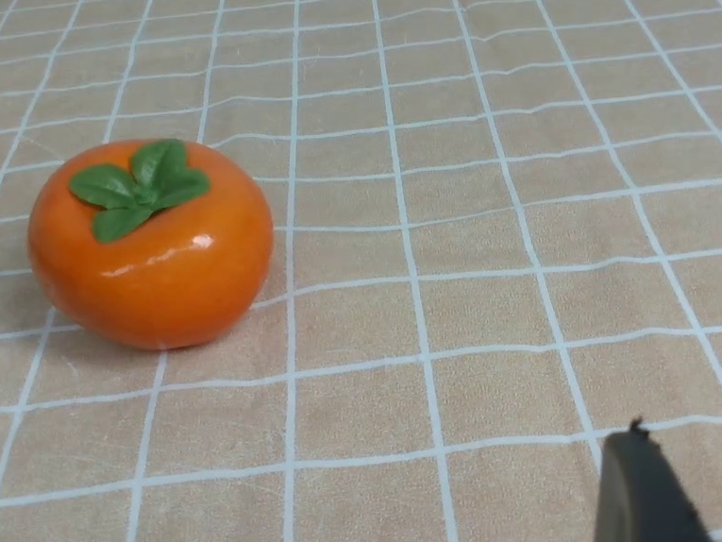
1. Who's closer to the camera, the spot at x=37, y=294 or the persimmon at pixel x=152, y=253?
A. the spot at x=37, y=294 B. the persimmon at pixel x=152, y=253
B. the persimmon at pixel x=152, y=253
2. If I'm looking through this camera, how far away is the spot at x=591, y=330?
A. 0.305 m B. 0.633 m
A. 0.305 m
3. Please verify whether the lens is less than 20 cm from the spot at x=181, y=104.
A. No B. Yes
A. No
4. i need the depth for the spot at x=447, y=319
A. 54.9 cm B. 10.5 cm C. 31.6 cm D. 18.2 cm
C. 31.6 cm
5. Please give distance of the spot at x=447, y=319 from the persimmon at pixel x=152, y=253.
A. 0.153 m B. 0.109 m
B. 0.109 m
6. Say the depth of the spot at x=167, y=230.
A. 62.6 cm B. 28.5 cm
B. 28.5 cm
